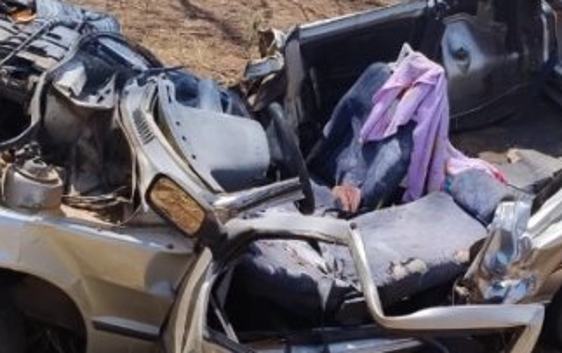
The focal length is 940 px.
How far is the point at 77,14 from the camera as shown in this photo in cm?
455

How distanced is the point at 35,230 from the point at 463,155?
7.60ft

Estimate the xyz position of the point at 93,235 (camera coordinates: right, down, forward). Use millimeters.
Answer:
(-631, 202, 3247)

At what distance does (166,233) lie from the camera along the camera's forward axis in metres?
3.29

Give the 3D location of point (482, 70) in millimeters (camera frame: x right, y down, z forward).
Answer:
(1138, -598, 5250)

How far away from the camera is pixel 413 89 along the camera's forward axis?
439 cm

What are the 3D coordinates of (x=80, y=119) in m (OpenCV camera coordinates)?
(-0.75, -0.21, 3.64)

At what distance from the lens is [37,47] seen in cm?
403

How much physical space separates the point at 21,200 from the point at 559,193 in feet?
7.08

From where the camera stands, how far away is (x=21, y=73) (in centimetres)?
393

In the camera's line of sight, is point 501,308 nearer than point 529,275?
Yes

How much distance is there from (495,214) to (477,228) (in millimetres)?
209

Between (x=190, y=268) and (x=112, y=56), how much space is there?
1.32 meters

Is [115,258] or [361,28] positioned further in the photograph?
[361,28]

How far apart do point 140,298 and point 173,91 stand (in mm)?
818

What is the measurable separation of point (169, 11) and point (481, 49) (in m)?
4.98

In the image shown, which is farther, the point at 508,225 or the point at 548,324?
the point at 548,324

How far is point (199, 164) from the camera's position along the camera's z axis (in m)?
3.25

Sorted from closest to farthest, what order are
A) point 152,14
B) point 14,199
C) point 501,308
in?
1. point 501,308
2. point 14,199
3. point 152,14

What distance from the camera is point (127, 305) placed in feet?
10.9

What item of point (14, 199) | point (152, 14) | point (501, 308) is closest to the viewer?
point (501, 308)

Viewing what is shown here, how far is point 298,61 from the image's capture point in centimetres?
475

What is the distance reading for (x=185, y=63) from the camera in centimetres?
790
